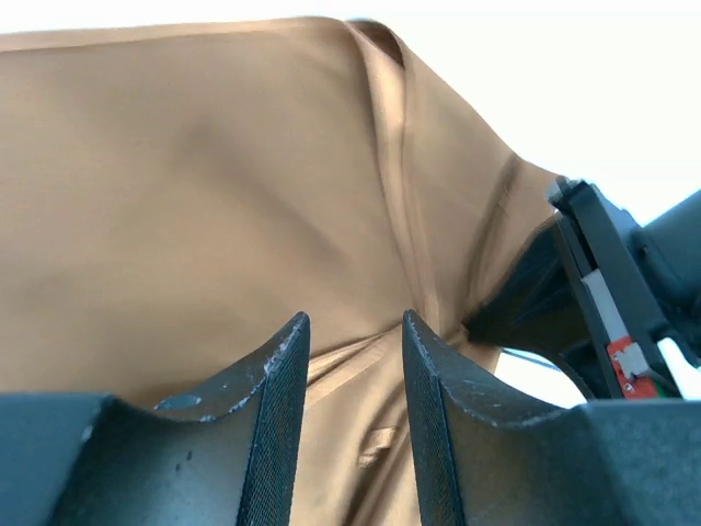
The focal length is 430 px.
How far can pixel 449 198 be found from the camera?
9.82 inches

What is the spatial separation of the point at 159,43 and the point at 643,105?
350 mm

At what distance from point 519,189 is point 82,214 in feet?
0.78

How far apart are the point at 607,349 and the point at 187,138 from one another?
176 millimetres

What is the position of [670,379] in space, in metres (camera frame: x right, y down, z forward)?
(0.085, 0.031, 0.115)

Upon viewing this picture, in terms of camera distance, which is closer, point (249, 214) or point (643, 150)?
point (249, 214)

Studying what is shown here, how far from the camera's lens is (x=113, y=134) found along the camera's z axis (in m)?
0.17

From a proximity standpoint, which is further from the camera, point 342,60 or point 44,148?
point 342,60

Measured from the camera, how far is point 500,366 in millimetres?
259

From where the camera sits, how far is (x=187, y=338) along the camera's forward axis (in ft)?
0.58

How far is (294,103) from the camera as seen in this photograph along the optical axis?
20.8cm

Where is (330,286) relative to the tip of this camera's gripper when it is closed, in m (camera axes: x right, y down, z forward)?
(-0.011, -0.008, 0.062)

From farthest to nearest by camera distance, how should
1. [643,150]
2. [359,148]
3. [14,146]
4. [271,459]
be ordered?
[643,150] → [359,148] → [14,146] → [271,459]

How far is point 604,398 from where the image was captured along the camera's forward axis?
0.453 feet

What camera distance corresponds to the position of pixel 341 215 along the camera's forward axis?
0.22 metres

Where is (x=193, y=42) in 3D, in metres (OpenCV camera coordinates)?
(-0.070, -0.096, 0.183)

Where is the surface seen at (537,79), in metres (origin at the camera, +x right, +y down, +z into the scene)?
(0.121, -0.124, 0.285)

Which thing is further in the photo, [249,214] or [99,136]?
[249,214]

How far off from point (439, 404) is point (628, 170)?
33.0 cm

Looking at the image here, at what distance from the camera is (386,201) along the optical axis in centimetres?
23.4

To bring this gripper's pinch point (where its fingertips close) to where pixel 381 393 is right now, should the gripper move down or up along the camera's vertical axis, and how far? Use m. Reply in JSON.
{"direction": "down", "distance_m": 0.047}

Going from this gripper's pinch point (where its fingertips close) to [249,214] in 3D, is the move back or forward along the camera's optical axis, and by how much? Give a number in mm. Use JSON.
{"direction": "forward", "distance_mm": 44}

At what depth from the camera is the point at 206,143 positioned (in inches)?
7.24

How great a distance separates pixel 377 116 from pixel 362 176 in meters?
0.04

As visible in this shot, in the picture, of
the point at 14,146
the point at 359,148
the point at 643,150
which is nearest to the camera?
the point at 14,146

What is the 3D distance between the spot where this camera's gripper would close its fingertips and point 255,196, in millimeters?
80

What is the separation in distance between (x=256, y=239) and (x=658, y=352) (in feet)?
0.51
